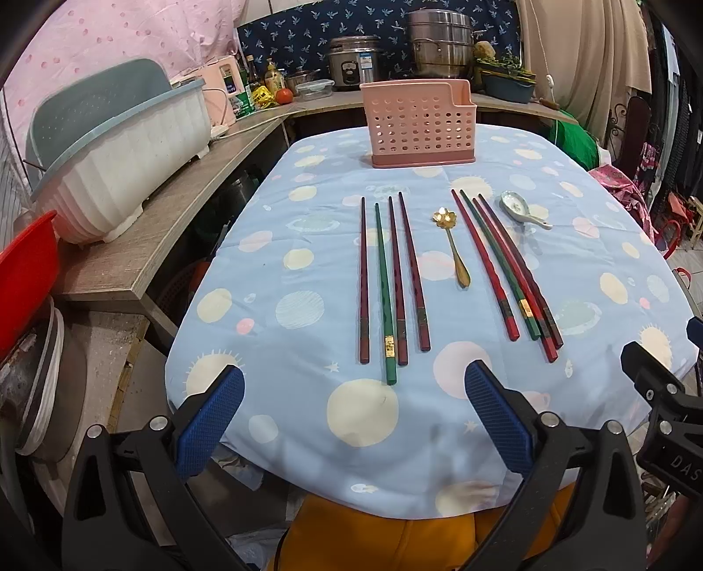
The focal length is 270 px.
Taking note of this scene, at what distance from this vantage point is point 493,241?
0.878 ft

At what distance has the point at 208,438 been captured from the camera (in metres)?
0.07

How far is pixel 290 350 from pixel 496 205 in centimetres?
30.9

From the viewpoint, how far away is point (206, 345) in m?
0.24

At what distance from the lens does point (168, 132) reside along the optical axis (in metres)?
0.35

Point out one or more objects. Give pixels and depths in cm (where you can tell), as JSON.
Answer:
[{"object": "gold flower-shaped spoon", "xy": [453, 246], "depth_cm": 27.7}, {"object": "pink perforated utensil holder", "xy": [422, 125], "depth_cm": 36.4}, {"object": "white ceramic spoon", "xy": [521, 209], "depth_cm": 30.0}, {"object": "white dish rack", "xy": [128, 163]}]

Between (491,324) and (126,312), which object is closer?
(491,324)

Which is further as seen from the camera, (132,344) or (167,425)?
(132,344)

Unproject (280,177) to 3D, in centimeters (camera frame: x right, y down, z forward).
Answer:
(-13.6, -20.1, 46.7)

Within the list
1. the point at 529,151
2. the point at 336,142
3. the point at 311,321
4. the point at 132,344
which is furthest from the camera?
the point at 336,142

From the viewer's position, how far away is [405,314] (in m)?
0.23

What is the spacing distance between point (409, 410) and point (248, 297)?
7.69 inches

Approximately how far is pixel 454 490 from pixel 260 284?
26.3 cm

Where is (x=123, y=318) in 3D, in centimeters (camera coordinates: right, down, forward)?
(-34.1, 5.0, 29.3)

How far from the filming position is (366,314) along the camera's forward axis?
9.27 inches

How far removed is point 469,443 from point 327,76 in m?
1.43

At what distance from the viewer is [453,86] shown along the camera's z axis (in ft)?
1.15

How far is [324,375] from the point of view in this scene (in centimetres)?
20.4
